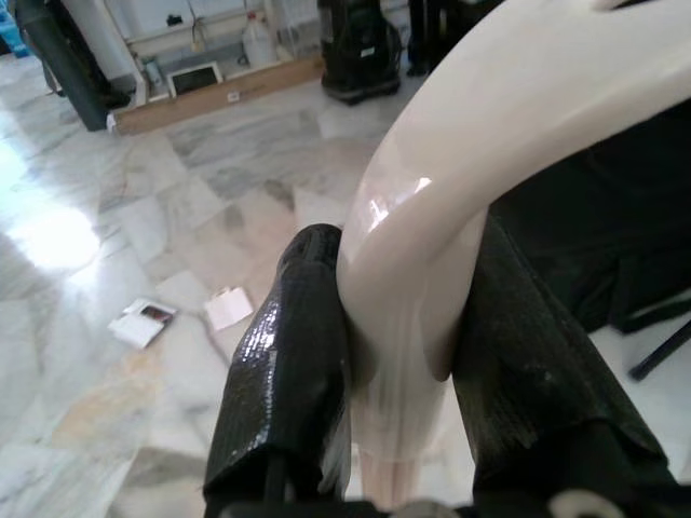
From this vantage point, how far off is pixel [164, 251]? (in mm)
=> Looks like 1286 mm.
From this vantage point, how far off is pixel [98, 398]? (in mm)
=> Looks like 950 mm.
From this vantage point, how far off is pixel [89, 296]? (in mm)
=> Looks like 1199 mm.
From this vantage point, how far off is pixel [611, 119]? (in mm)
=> Looks like 74 mm.
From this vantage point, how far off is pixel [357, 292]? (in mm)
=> Looks like 65 mm.
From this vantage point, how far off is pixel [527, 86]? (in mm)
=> Looks like 79 mm.
